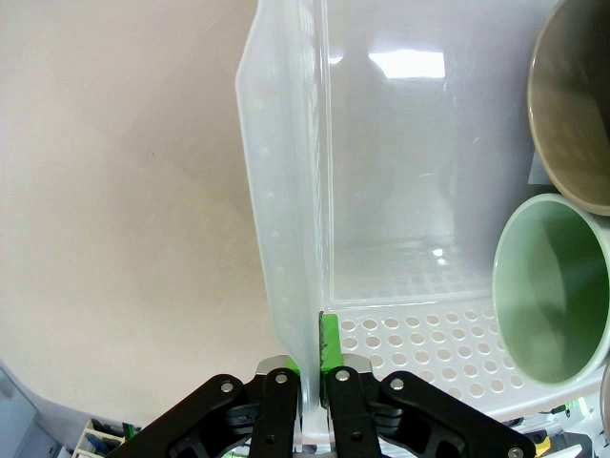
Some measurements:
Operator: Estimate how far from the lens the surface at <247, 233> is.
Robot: 18.6 centimetres.
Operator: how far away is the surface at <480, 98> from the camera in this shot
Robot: 14.2 centimetres.
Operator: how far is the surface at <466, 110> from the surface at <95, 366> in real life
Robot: 36.6 centimetres.
